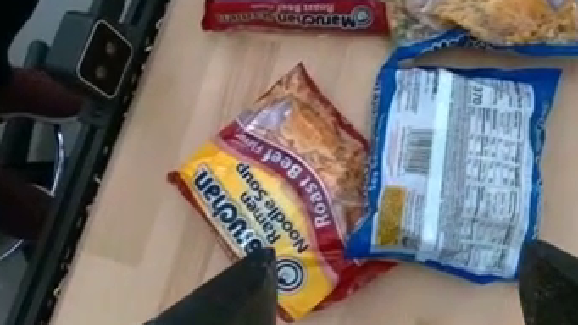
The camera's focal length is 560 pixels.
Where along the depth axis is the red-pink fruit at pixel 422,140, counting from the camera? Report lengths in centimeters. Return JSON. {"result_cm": null}
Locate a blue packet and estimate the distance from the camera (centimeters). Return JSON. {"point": [455, 168], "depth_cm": 32.0}
